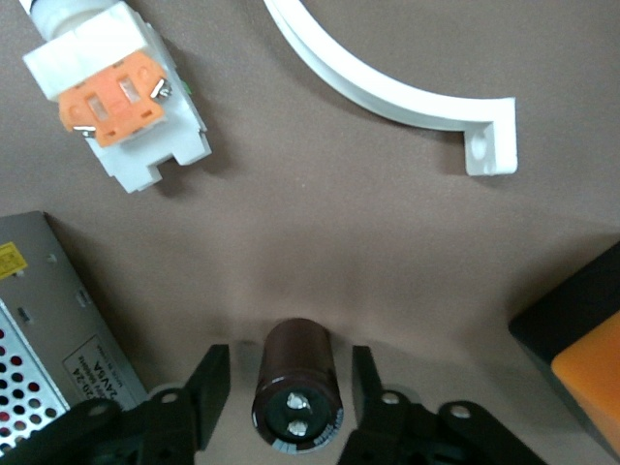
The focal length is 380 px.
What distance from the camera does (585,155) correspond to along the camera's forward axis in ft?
0.497

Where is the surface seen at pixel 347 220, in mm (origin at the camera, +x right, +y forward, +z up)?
(14, 154, 7)

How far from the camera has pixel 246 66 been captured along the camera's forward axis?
0.140 m

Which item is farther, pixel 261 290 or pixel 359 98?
pixel 261 290

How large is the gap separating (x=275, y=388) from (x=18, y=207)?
125mm

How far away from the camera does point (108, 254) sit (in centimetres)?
15.3

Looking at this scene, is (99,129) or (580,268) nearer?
(99,129)

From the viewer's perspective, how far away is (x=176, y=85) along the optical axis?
119 millimetres

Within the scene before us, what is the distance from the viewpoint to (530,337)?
0.154 meters

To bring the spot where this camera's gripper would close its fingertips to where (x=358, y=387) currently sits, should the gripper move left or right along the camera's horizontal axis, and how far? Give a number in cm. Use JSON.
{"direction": "right", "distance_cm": 2.7}

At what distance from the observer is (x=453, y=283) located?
6.32 inches

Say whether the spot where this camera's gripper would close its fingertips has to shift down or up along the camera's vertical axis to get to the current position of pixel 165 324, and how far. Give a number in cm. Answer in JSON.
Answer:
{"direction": "up", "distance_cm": 2.5}

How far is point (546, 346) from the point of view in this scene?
147mm

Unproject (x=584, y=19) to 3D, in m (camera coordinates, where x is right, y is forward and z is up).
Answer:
(0.103, 0.141, 0.082)

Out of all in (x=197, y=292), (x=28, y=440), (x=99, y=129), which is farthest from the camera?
(x=197, y=292)

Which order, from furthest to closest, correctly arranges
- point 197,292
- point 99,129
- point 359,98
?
point 197,292
point 359,98
point 99,129

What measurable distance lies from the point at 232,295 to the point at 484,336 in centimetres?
11.2

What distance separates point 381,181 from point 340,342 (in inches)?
2.81

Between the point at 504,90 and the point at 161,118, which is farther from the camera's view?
the point at 504,90

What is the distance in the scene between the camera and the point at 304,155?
0.485 feet

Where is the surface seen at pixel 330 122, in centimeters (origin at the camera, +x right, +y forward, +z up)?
(0.7, 14.6, 4.4)

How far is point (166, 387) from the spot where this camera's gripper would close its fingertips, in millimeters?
55

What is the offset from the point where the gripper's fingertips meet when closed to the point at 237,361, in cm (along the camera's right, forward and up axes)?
(-2.3, 0.0, 0.7)

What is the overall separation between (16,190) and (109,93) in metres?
0.069

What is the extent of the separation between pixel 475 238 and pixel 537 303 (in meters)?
0.042

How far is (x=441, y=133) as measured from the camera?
0.148 metres

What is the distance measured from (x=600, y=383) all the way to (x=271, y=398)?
4.37 inches
